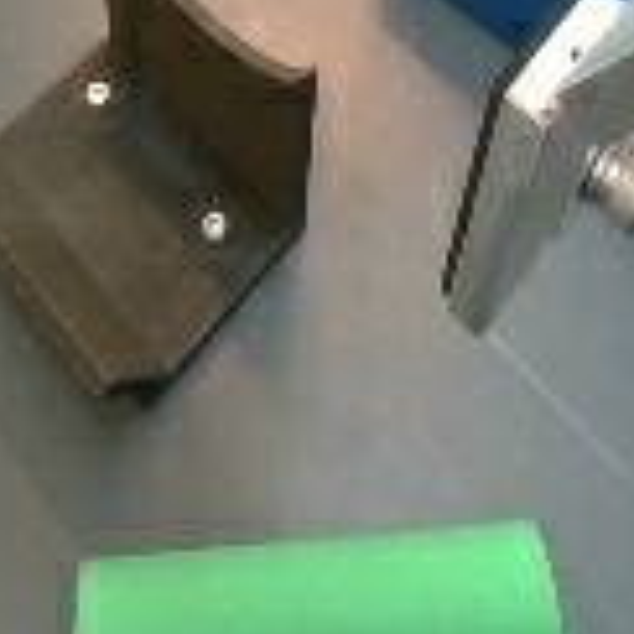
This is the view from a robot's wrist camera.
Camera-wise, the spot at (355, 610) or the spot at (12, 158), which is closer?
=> The spot at (355, 610)
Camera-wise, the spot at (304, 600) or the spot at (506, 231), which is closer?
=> The spot at (506, 231)
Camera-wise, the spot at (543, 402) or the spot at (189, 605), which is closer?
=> The spot at (189, 605)
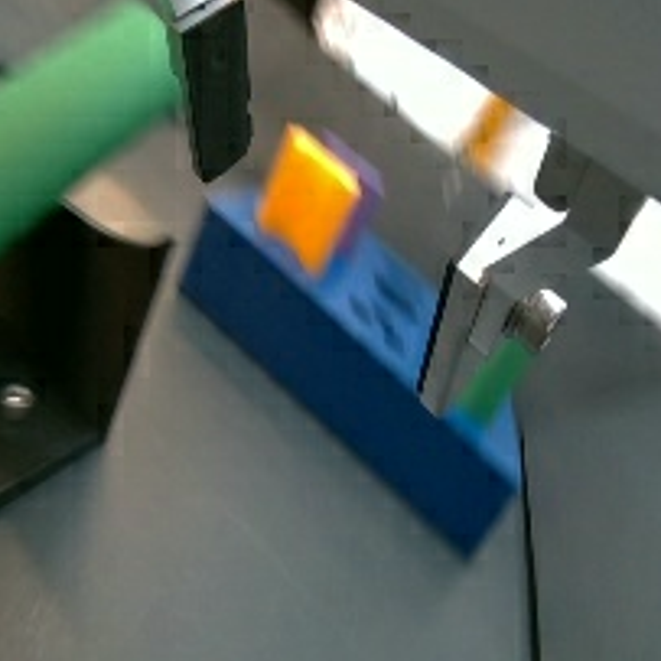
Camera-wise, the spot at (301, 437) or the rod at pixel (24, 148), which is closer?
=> The rod at pixel (24, 148)
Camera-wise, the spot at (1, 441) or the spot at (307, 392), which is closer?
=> The spot at (1, 441)
